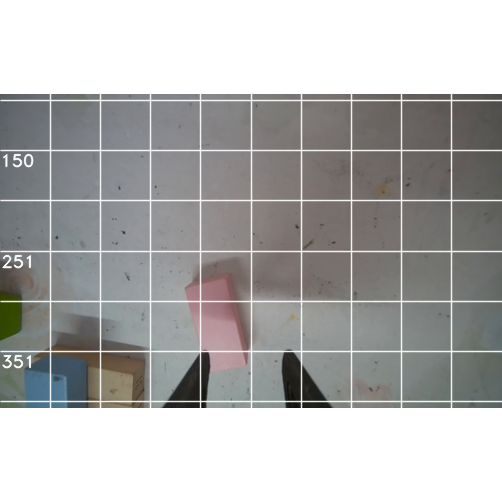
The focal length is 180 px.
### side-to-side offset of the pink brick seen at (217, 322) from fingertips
left by 1.8 cm

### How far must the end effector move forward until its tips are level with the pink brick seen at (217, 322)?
2.7 cm

